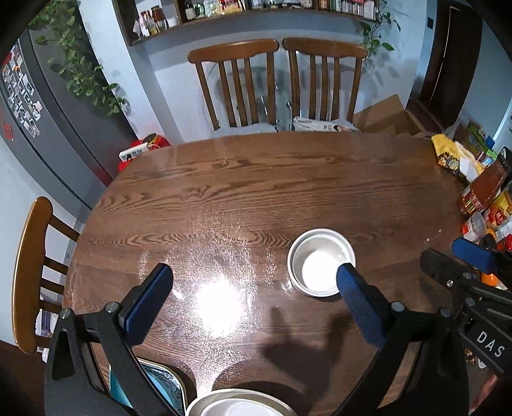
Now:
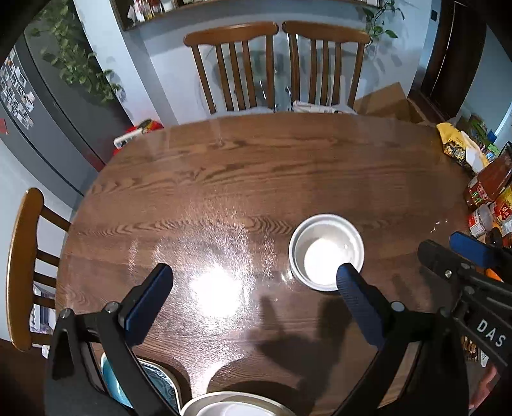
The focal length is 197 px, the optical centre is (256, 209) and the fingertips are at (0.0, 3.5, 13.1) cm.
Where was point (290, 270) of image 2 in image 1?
[289, 280]
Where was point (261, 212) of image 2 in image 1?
[263, 227]
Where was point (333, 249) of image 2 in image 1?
[328, 259]
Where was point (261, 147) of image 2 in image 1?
[263, 166]
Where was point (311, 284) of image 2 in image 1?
[308, 291]
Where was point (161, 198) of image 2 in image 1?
[169, 213]
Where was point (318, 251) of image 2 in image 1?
[314, 262]
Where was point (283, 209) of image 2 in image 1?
[283, 224]
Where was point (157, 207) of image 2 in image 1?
[165, 221]
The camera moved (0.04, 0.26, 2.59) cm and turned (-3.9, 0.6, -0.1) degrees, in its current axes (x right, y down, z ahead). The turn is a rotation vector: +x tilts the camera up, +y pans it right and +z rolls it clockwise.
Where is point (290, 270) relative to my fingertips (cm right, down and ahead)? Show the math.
Same point in image 1: (289, 280)
Lens distortion: small
Corrected for the turn = (289, 280) rotated by (3.9, -0.6, 0.1) degrees = (286, 265)
Shift in y = 265 - 270 = -5 px, too small to triangulate
Depth ~ 24.3 cm
Right of the camera ~ 4.3 cm
Down from the camera ~ 7.9 cm
Offset = (right, down, depth) - fingertips = (4.3, 7.9, 24.3) - (0.0, 3.5, 13.1) = (4.3, 4.4, 11.2) cm
If I closed now, would that point be between the fingertips? no
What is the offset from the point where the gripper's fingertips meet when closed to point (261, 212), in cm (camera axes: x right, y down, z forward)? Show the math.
Same point in image 1: (263, 227)
Lens distortion: small
Corrected for the turn = (263, 227) rotated by (3.9, -0.6, 0.1) degrees = (261, 214)
Shift in y = 214 - 212 = 2 px, too small to triangulate
Depth ~ 28.5 cm
Right of the camera = (x - centre x) * depth / focal length = (261 - 256) * 28.5 / 197 = 0.7 cm
Down from the camera = (y - centre y) * depth / focal length = (212 - 209) * 28.5 / 197 = 0.4 cm
Offset = (right, down, depth) - fingertips = (0.7, 0.4, 28.5) - (0.0, 3.5, 13.1) = (0.7, -3.1, 15.4) cm
If I closed now, would that point be between the fingertips? no
